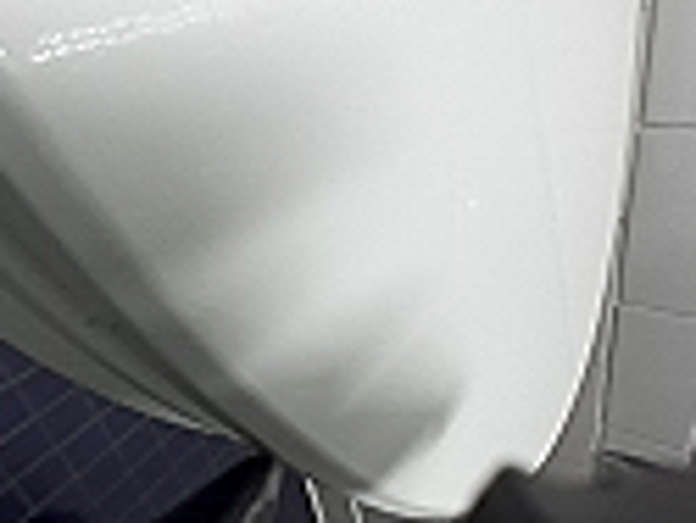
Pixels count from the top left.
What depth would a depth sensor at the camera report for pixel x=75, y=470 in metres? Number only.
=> 0.578
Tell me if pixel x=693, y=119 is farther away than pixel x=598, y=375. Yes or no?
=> no
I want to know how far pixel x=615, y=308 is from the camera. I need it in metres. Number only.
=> 0.455
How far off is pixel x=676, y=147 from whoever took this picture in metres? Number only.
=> 0.371
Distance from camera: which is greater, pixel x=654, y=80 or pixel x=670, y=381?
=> pixel x=670, y=381
